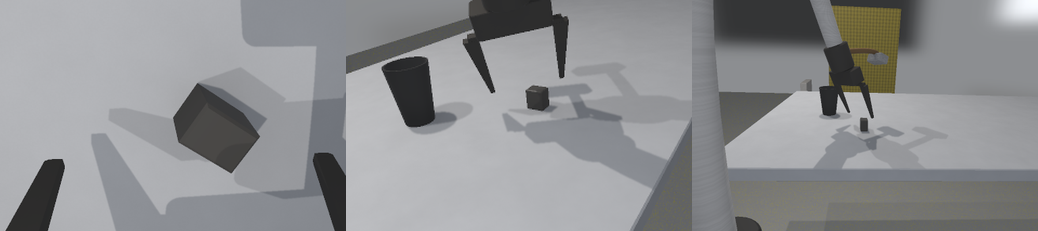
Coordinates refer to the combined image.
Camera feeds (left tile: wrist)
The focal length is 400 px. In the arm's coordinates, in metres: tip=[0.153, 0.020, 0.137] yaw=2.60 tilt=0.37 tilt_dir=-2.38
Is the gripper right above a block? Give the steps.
Block: at (214, 129)
Spot straight below the gripper: (179, 122)
Offset right in the picture ≈ 0.012 m
Offset up in the picture ≈ 0.009 m
Picture right, in the arm's axes = (cos(yaw), sin(yaw)) = (cos(2.60), sin(2.60)) = (-0.857, 0.516)
Picture up, in the arm's axes = (-sin(yaw), cos(yaw)) = (-0.516, -0.857)
Move = offset right * picture right + offset up * picture up = 0.012 * (-0.857, 0.516) + 0.009 * (-0.516, -0.857) = (-0.015, -0.002) m
New position = tip + move = (0.153, 0.020) + (-0.015, -0.002) = (0.138, 0.018) m
Length of the move = sqrt((-0.015)^2 + (-0.002)^2) = 0.015 m
Lined up (within 0.02 m)? 0.015 < 0.02, so yes
